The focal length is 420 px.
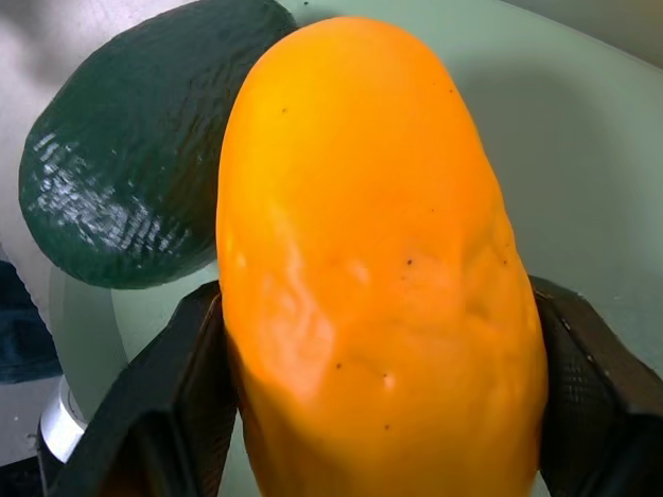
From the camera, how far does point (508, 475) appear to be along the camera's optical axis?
0.062 metres

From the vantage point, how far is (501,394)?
0.060m

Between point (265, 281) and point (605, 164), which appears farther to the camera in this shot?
point (605, 164)

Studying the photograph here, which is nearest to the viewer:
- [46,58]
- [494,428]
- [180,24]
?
[494,428]

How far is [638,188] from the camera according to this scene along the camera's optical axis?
10.0 cm

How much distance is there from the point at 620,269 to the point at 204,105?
0.104 metres

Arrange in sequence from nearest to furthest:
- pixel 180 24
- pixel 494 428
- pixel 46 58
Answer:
pixel 494 428, pixel 180 24, pixel 46 58

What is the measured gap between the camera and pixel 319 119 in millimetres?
62

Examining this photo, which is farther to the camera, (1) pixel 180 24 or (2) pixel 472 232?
(1) pixel 180 24

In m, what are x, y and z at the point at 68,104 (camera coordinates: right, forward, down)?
(-0.059, 0.091, -0.032)

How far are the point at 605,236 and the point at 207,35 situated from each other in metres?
0.106

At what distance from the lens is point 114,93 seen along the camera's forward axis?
0.090 m

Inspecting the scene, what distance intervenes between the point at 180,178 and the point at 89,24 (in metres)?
0.143

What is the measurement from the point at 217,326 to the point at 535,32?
0.355 ft

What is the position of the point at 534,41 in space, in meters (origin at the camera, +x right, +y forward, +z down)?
(0.053, 0.109, -0.054)

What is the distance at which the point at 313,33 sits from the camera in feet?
0.230

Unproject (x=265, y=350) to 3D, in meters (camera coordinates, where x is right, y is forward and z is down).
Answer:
(-0.010, 0.062, 0.015)

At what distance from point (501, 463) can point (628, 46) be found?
0.339 feet

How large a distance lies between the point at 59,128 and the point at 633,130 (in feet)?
0.436

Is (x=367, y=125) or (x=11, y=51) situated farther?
(x=11, y=51)

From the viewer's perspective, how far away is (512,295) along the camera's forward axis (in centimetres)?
6.3

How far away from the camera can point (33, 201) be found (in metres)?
0.091

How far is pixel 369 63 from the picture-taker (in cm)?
6.5
